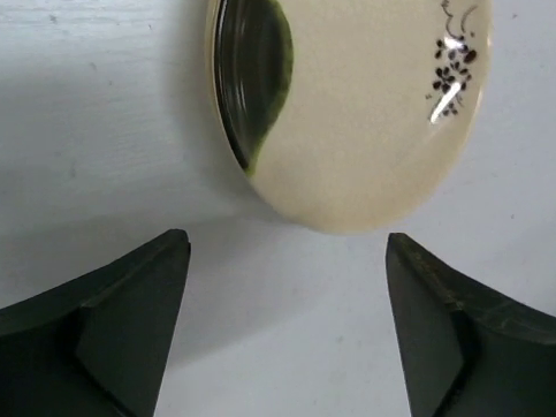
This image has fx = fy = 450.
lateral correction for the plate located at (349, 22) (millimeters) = right 27
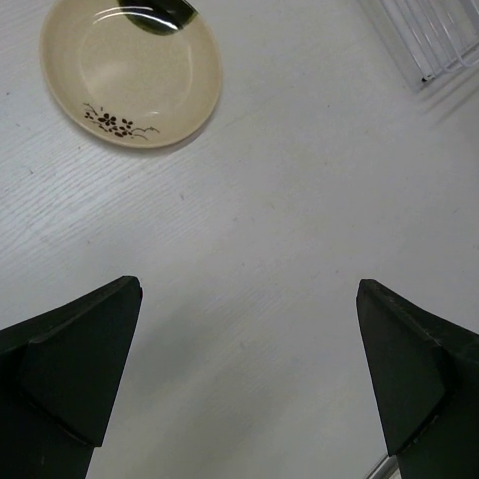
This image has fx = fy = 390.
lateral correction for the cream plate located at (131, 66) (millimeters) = left 114
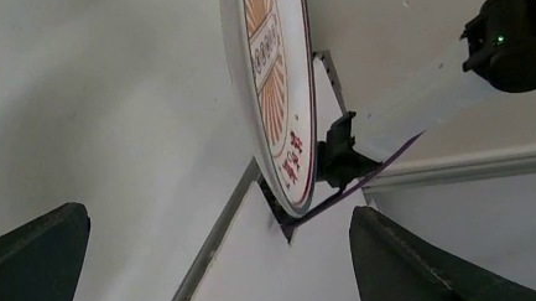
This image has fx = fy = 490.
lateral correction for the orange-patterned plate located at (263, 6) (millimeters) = right 19
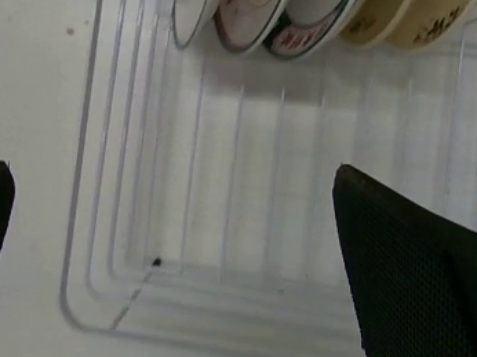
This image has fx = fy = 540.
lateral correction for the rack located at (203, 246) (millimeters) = right 11
